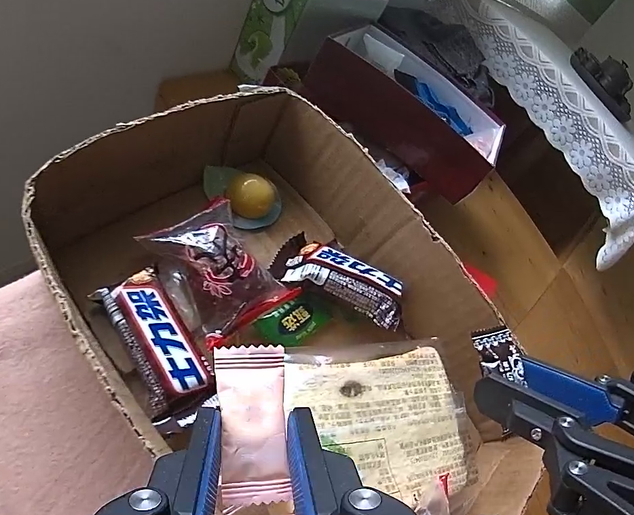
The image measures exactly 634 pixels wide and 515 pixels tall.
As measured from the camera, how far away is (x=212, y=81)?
2.308 feet

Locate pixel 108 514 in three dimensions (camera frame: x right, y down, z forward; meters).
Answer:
(-0.038, 0.048, 0.060)

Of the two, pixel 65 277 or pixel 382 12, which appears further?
pixel 382 12

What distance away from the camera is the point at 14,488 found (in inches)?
5.00

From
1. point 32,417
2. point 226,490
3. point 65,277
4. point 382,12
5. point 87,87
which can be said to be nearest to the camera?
point 226,490

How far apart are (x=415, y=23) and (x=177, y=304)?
0.843 meters

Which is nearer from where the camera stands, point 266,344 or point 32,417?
point 32,417

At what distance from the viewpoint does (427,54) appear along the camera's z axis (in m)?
0.735

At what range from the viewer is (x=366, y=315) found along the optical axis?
22.4 cm

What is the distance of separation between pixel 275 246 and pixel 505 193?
85.9 cm

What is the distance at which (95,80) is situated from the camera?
556 mm

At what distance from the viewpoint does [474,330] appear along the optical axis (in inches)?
8.77

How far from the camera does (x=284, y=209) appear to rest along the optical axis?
0.853 ft

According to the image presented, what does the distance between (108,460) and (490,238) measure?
0.800 m

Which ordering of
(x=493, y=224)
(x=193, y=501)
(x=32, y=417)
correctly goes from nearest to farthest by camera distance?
(x=193, y=501) → (x=32, y=417) → (x=493, y=224)

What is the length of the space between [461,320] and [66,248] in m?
0.220

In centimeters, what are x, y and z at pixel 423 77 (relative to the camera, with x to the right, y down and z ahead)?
(19.8, -32.4, 68.5)

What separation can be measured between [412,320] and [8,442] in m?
0.230

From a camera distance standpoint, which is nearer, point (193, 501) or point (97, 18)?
point (193, 501)

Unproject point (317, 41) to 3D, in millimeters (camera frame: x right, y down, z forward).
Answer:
(12, -370, 649)

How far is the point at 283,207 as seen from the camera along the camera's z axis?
0.260 m

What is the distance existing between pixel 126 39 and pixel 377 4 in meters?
0.426

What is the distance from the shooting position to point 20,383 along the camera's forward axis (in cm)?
15.2
